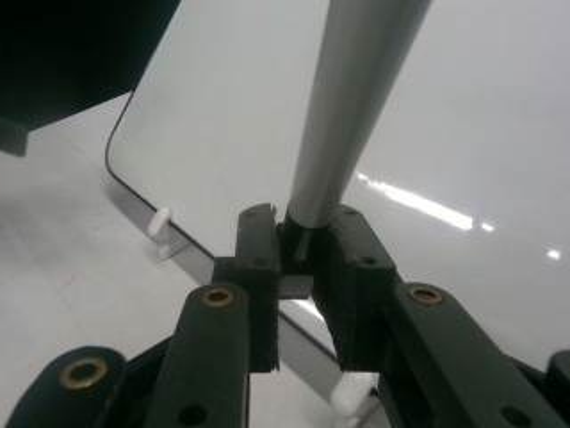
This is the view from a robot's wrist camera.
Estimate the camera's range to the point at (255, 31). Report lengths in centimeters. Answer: Around 26.9 centimeters
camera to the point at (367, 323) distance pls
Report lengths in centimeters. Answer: Around 7.8 centimeters
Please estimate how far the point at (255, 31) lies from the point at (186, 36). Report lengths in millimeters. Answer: Around 73 millimeters
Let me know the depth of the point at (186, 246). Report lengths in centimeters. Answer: Around 28.8 centimeters
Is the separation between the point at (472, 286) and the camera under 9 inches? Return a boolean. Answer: True
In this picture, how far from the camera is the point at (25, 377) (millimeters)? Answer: Around 217 millimeters
